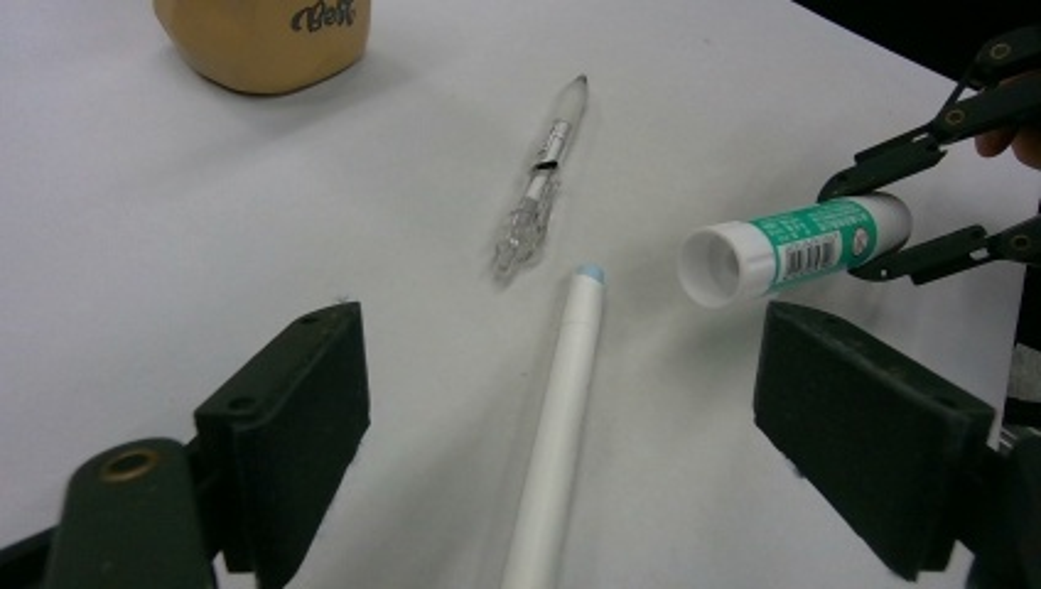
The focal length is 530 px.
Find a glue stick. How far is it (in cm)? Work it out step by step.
Position in the image: (750, 258)
Endpoints: (786, 213), (803, 280)
Span in pixels = √((803 − 786)² + (280 − 213)²) = 69 px
Physical span ≈ 2.1 cm
Distance = focal length × physical span ÷ span in pixels = 530 × 2.1 ÷ 69 = 16.1 cm
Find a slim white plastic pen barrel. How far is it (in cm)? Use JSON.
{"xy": [541, 528], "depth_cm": 13.6}
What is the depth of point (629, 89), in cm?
29.8
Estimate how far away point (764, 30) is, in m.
0.393
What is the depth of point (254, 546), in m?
0.066
